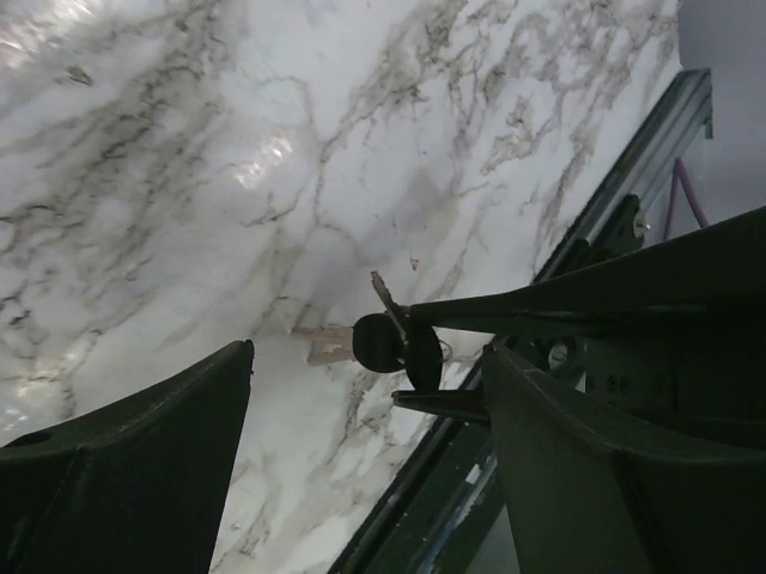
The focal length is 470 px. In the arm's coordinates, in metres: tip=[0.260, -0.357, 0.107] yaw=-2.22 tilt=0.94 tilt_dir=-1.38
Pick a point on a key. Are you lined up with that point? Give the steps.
Key: at (380, 344)
Spot straight below the gripper: (242, 302)
Error right in the image ≈ 0.026 m
Error up in the image ≈ -0.010 m
Image right, in the arm's axes = (cos(yaw), sin(yaw)) = (cos(-2.22), sin(-2.22)) = (-0.605, -0.797)
Image up, in the arm's axes = (-sin(yaw), cos(yaw)) = (0.797, -0.605)
Move = error right × image right + error up × image up = 0.026 × (-0.605, -0.797) + (-0.010) × (0.797, -0.605) = (-0.024, -0.015) m
Goal = tip + move = (0.260, -0.357) + (-0.024, -0.015) = (0.236, -0.372) m
Distance to move = √((-0.024)² + (-0.015)²) = 0.028 m
Lined up (within 0.02 m)? 0.028 ≥ 0.02, so no
